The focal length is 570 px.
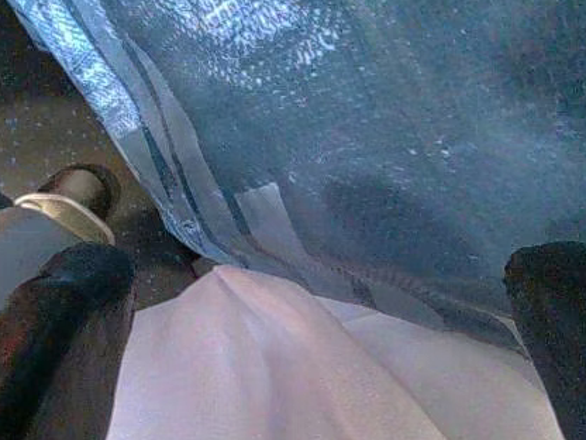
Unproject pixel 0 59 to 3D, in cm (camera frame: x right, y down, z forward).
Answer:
(-30.3, -16.6, 57.1)

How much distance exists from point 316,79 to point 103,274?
0.10 meters

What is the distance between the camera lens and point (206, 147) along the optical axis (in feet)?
0.80

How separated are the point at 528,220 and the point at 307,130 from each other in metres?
0.07

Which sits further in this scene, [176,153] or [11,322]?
[176,153]

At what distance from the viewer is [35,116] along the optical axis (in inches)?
22.84

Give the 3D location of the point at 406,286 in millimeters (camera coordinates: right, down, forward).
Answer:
(41, 25, 211)

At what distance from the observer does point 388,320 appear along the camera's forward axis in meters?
0.25

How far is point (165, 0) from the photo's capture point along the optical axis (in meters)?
0.19

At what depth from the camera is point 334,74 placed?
0.16 metres

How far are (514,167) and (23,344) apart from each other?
0.12 meters

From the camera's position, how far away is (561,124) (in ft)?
0.40

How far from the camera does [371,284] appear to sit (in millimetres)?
233

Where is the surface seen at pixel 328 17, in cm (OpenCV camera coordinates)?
(0.9, -5.1, 14.7)

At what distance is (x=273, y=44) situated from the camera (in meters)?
0.17

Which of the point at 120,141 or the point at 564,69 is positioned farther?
the point at 120,141

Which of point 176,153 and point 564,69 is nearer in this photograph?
point 564,69

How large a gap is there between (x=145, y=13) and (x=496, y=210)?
14.0 cm

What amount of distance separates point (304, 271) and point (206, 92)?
3.89 inches

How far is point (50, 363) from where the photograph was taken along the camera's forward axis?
0.206 ft

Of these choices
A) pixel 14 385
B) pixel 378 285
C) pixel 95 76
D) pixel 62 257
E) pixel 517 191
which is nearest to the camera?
pixel 14 385

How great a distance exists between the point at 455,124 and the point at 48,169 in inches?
21.16

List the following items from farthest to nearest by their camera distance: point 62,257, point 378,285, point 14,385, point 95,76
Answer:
1. point 95,76
2. point 378,285
3. point 62,257
4. point 14,385
